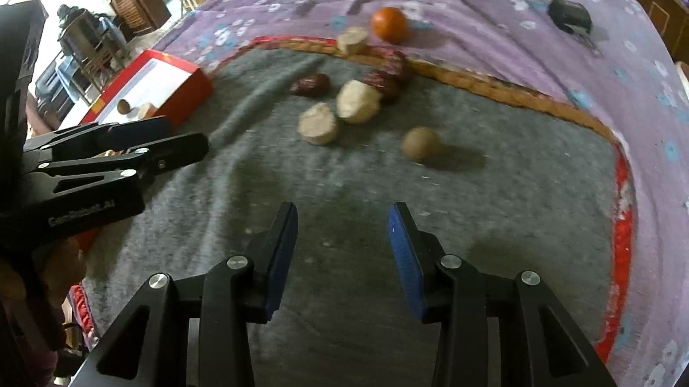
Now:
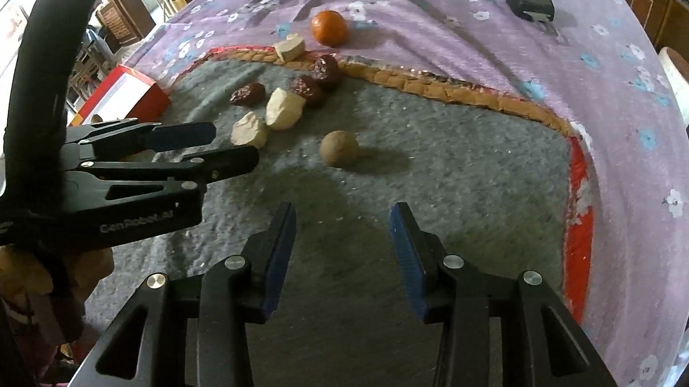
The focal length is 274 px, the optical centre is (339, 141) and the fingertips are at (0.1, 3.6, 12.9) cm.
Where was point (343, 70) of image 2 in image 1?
[412, 67]
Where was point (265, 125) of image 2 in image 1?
[337, 118]
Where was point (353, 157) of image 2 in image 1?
[434, 154]
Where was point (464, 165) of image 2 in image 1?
[531, 165]
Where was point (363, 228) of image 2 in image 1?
[446, 223]
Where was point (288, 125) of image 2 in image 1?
[365, 119]
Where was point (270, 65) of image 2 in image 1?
[330, 57]
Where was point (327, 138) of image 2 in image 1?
[411, 133]
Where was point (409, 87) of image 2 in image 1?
[478, 89]
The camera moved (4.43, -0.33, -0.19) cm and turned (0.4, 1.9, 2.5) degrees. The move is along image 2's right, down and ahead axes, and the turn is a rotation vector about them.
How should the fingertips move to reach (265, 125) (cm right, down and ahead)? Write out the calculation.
Match in image 1: (337, 118)
Lens distortion: small
With the camera's turn undone = (337, 118) rotated by (-0.4, -1.9, -2.5) degrees = (327, 120)
Disparity in x = 327 − 265 = 62 px
Pixels from centre = 327 − 339 = -12 px
Depth = (focal length × move right − pixels from centre × move ahead) ÷ disparity = (274 × 4.43 − (-12) × (-0.19)) ÷ 62 = (1213.82 − 2.28) ÷ 62 = 1211.54 ÷ 62 = 19.5 cm
Right of the camera = (x − centre x) × depth ÷ focal length = (265 − 339) × 19.5 ÷ 274 = -5.3 cm
Down from the camera = (y − centre y) × depth ÷ focal length = (125 − 141) × 19.5 ÷ 274 = -1.1 cm
Offset = (right, down, depth) − fingertips = (-5.3, -1.1, 19.5) − (0.1, 3.6, 12.9) = (-5.4, -4.7, 6.6) cm
If I closed now, would that point be between the fingertips? no
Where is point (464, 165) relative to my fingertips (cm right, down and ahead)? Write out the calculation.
Match in image 1: (531, 165)
Lens distortion: too large to triangulate
Estimated depth ≈ 14.5 cm
Right of the camera ≈ 7.2 cm
Down from the camera ≈ 1.4 cm
Offset = (right, down, depth) − fingertips = (7.2, 1.4, 14.5) − (0.1, 3.6, 12.9) = (7.1, -2.2, 1.6) cm
If I closed now, would that point be between the fingertips? no
